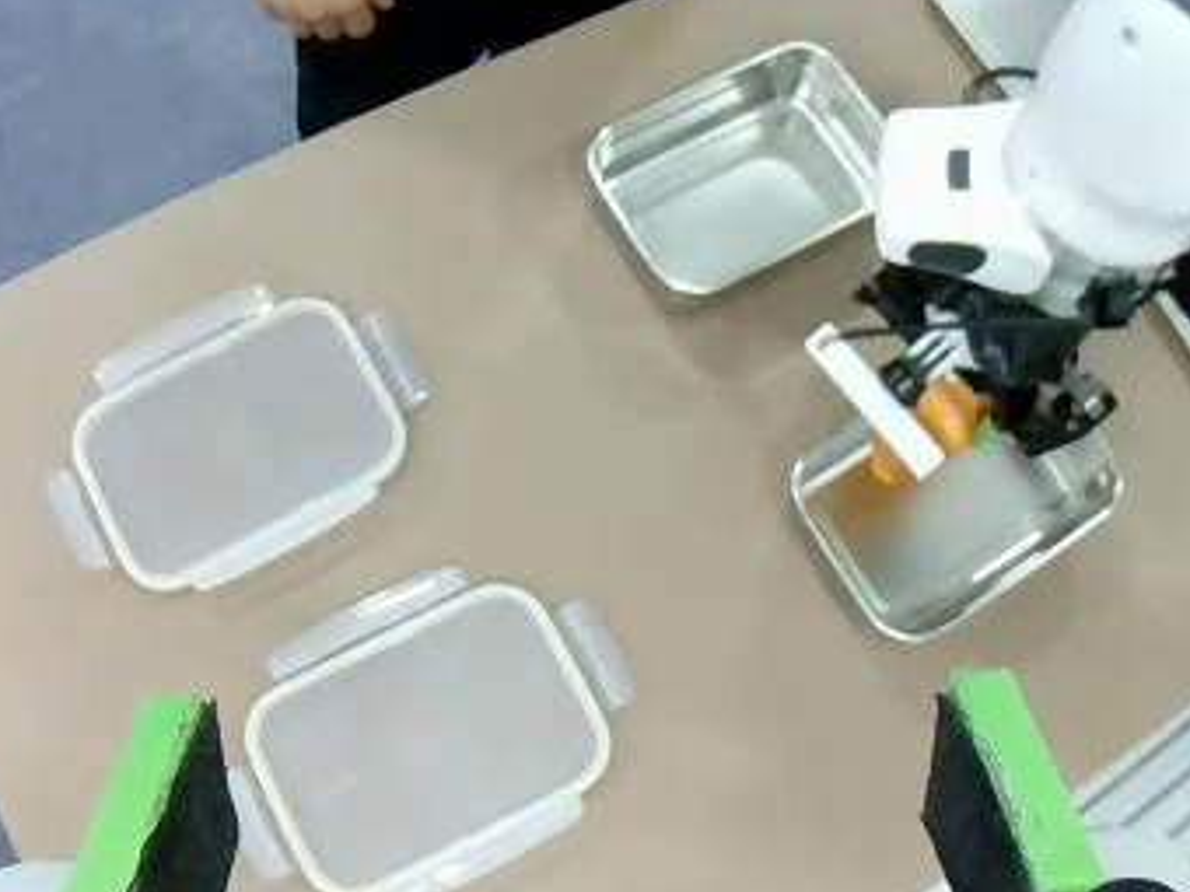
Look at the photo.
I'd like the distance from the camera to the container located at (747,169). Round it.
0.83 m or so.

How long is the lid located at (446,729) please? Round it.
Somewhere around 0.19 m.

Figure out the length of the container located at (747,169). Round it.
Around 0.18 m, longest side.

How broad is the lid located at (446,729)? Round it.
Looks like 0.13 m.

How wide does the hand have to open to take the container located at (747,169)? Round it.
0.12 m

